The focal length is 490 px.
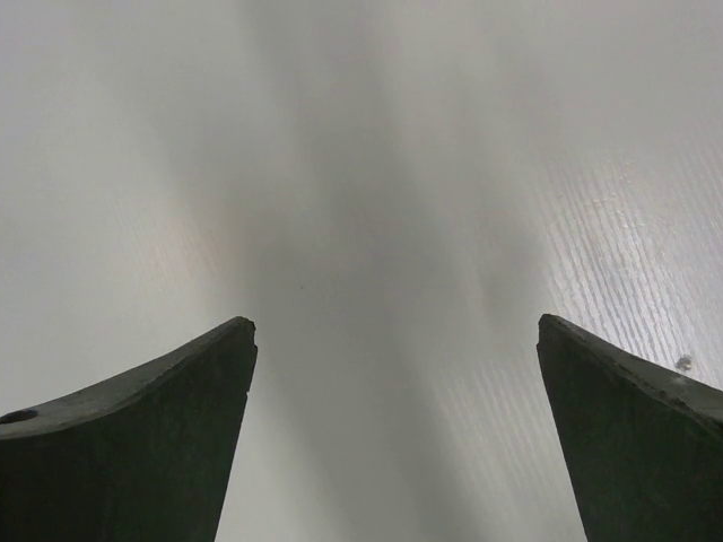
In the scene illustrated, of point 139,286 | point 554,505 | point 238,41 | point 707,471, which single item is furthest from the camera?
point 139,286

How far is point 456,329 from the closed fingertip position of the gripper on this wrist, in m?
0.104

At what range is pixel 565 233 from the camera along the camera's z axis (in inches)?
8.93

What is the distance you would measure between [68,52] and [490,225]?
0.267m

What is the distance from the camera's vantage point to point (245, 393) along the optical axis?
14.5 centimetres

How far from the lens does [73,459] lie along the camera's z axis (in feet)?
0.230

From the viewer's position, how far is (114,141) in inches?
11.56

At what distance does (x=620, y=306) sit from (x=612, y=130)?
0.083 m

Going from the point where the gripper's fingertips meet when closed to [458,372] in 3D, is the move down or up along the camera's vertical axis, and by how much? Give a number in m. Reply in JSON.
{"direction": "down", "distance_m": 0.034}

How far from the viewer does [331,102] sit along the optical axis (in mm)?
255

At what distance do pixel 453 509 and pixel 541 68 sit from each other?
228 mm

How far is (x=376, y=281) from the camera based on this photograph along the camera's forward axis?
25.5 centimetres

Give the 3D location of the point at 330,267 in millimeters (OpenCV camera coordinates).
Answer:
(-16, -2, 262)

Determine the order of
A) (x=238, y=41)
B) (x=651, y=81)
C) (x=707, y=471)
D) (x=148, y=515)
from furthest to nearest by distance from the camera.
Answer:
1. (x=238, y=41)
2. (x=651, y=81)
3. (x=148, y=515)
4. (x=707, y=471)

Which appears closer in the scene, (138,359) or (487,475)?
(487,475)

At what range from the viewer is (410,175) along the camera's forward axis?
0.246 metres

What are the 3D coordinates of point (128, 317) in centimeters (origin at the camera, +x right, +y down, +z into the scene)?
(-13.9, 2.8, 30.0)

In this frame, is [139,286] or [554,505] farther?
[139,286]

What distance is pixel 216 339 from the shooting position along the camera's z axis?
12.4 cm

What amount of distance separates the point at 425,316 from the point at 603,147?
0.118 meters

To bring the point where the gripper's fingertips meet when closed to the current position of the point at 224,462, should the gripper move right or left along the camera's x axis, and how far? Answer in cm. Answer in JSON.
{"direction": "left", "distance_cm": 4.5}

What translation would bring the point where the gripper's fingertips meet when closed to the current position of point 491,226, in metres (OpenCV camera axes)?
(0.054, -0.040, 0.087)

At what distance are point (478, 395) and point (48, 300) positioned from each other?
0.882 ft

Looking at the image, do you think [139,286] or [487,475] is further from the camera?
[139,286]

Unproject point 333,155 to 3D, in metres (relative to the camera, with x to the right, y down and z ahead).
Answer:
(-0.014, -0.061, 0.257)

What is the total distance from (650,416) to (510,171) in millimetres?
169

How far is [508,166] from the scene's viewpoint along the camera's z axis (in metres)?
0.232
